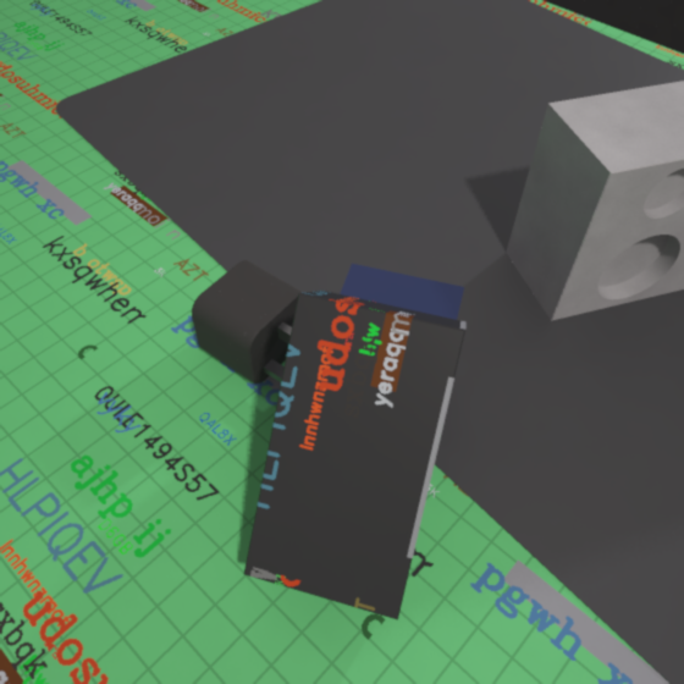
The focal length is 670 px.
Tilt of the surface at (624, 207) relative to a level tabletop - 90°
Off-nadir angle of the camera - 39°
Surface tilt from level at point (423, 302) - 0°
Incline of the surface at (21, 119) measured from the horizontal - 0°
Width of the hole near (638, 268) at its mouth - 2 inches
